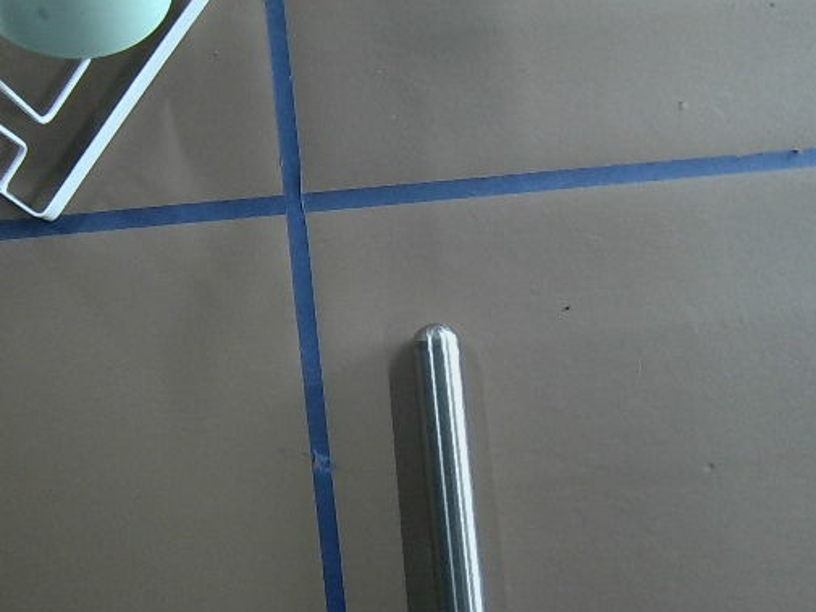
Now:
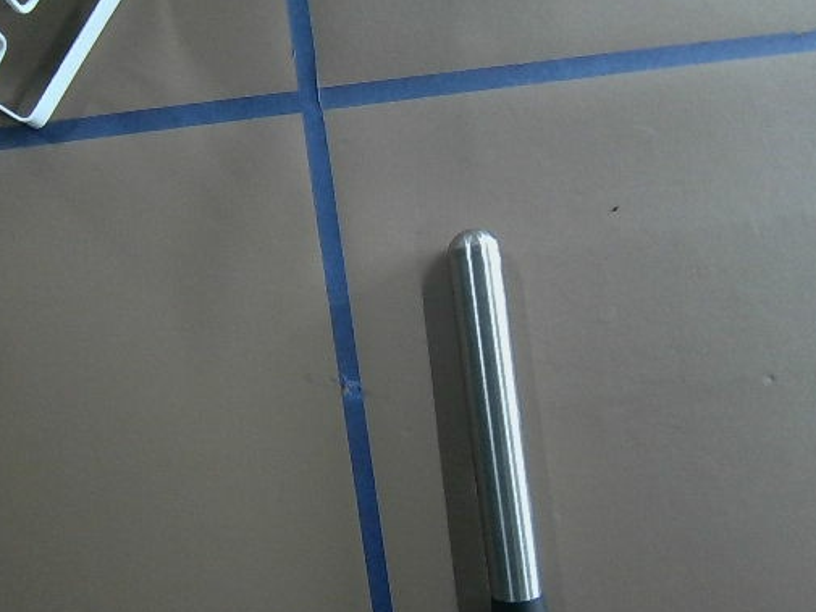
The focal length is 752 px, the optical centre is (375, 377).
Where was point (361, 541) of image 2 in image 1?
[325, 604]
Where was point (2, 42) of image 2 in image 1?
[22, 148]
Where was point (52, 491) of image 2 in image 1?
[44, 546]
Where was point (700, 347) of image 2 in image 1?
[644, 437]
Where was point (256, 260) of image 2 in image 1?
[239, 344]
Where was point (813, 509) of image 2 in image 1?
[750, 591]
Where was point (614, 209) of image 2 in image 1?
[567, 308]
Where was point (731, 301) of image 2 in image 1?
[673, 395]
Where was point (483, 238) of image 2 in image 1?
[444, 333]
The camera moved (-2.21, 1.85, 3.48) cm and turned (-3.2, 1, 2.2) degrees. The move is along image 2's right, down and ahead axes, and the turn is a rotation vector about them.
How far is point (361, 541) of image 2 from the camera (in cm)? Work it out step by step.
Same point in image 1: (325, 604)
Lens distortion: small
Without the rotation = (325, 604) rotated by (3.2, -1, -2.2) degrees = (320, 561)
Disparity in x = 320 - 361 = -41 px
Pixels from centre = 320 - 375 = -55 px
Depth = (focal length * move right - pixels from centre * move ahead) / disparity = (752 * (-2.21) - (-55) * 3.48) / (-41) = (-1661.92 - (-191.4)) / (-41) = -1470.52 / (-41) = 35.9 cm
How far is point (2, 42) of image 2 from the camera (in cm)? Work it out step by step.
Same point in image 1: (22, 148)
Lens distortion: small
Without the rotation = (22, 148) rotated by (3.2, -1, -2.2) degrees = (-10, 114)
Disparity in y = 114 - 42 = 72 px
Pixels from centre = 114 - 377 = -263 px
Depth = (focal length * move down - pixels from centre * move ahead) / disparity = (752 * 1.85 - (-263) * 3.48) / 72 = (1391.2 - (-915.24)) / 72 = 2306.44 / 72 = 32.0 cm
